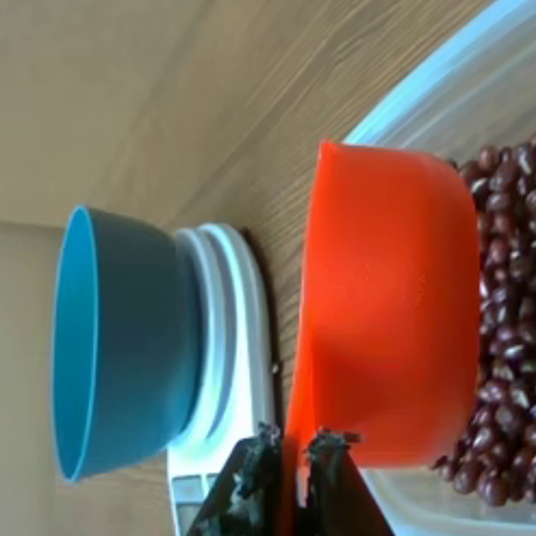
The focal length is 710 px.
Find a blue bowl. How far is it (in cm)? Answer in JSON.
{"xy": [124, 385], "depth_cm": 37.1}
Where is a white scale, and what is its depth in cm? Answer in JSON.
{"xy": [235, 404], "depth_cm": 40.3}
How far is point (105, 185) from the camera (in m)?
0.920
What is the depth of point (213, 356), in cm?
40.1
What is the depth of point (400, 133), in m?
0.191
